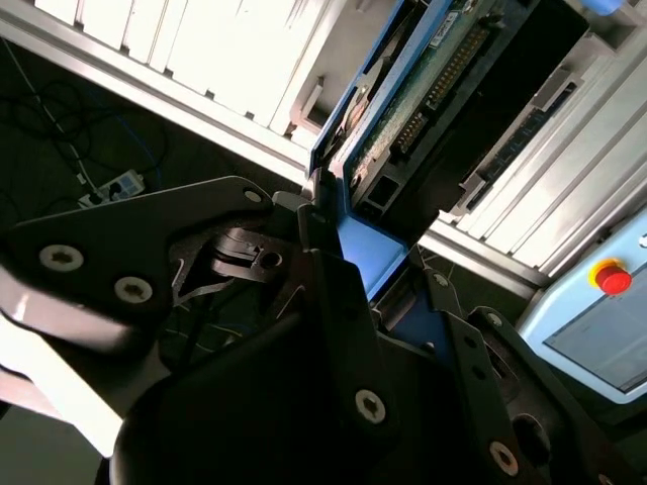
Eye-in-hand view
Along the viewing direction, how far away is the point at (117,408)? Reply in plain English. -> About 0.061 m.
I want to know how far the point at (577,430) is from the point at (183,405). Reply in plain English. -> Best guess: 0.086 m.
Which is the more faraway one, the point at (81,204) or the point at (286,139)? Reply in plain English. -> The point at (81,204) is farther.
